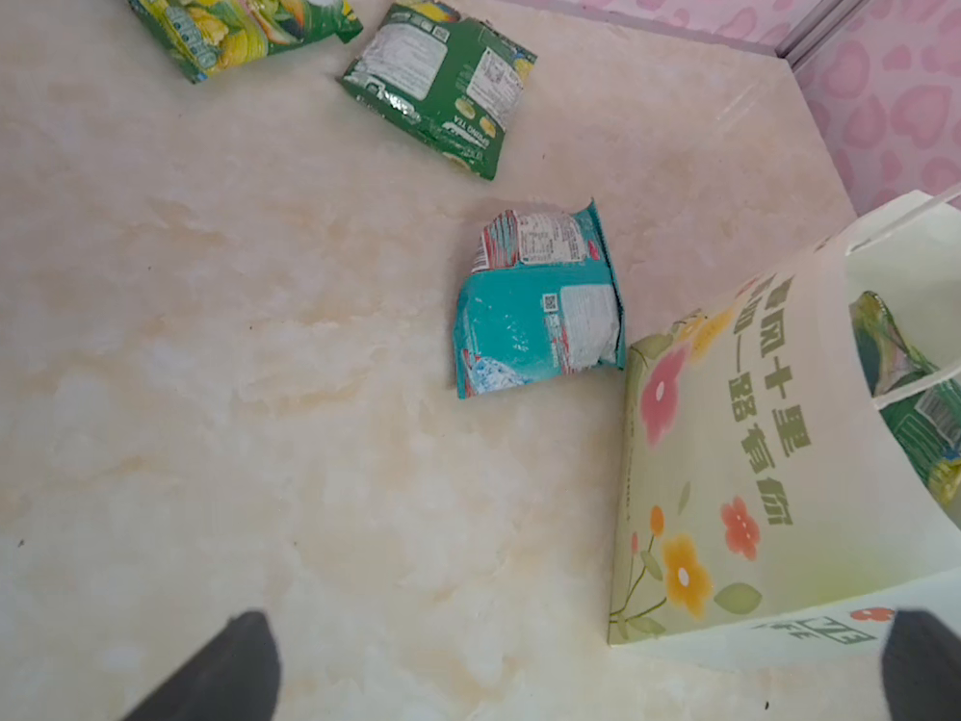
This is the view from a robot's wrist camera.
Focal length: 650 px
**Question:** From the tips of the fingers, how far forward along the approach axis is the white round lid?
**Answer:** not in this picture

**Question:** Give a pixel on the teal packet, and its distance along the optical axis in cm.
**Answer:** (539, 312), 46.8 cm

